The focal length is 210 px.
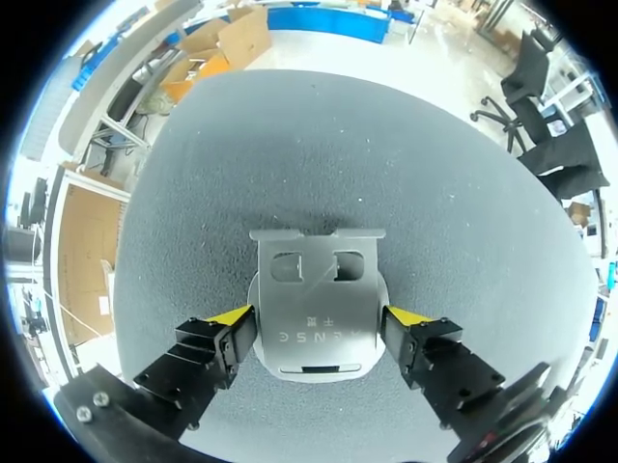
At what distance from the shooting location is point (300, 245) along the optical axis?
0.323 ft

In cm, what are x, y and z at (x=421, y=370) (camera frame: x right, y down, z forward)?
(3.9, 5.0, 5.7)

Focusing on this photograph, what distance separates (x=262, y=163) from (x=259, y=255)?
0.211 ft

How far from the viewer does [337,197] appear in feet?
0.40

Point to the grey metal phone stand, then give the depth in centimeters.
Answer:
(320,309), 9.6 centimeters

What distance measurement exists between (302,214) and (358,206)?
0.04 meters

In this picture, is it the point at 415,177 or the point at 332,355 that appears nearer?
the point at 332,355

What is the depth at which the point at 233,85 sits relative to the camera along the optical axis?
13.3cm

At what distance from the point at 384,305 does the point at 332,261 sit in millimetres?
38

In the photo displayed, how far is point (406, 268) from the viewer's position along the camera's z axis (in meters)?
0.12

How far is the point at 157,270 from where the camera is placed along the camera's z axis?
118mm

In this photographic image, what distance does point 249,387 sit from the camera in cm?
11.1

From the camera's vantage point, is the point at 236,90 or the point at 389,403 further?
the point at 236,90

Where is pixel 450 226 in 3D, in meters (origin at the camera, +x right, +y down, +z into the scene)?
(0.093, -0.009, 0.121)

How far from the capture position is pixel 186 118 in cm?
13.0

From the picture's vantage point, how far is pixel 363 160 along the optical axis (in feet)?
0.41

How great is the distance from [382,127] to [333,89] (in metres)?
0.05
